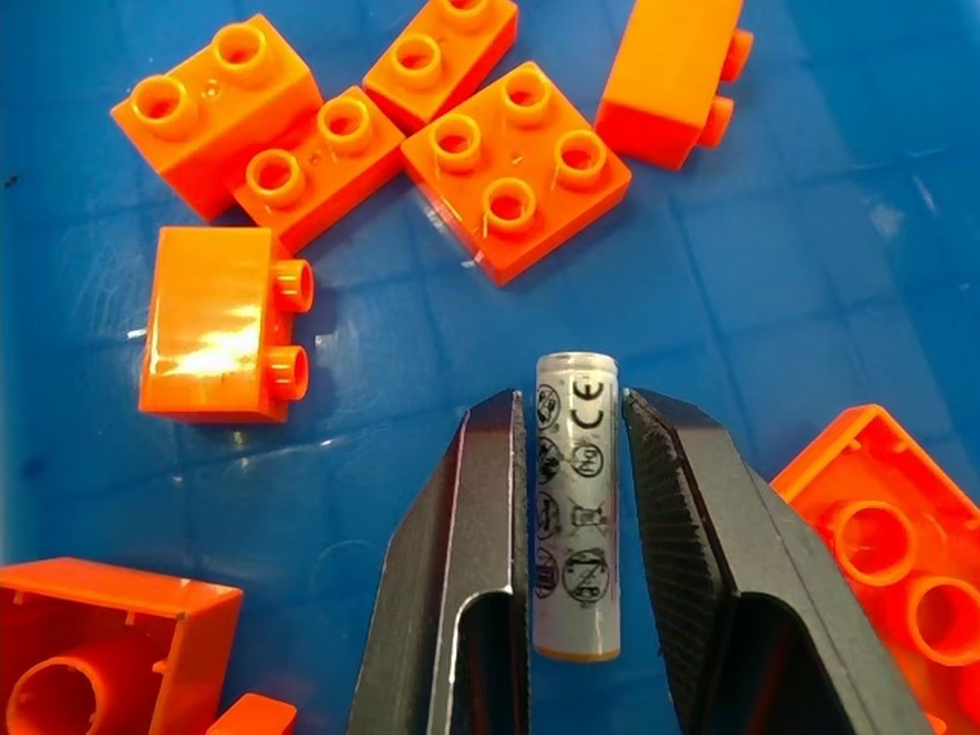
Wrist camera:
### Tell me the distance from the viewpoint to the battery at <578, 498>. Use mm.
Roughly 99 millimeters.

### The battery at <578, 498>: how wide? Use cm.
Looks like 1.3 centimeters.

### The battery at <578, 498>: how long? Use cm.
I'd put the battery at <578, 498> at 5.1 centimeters.

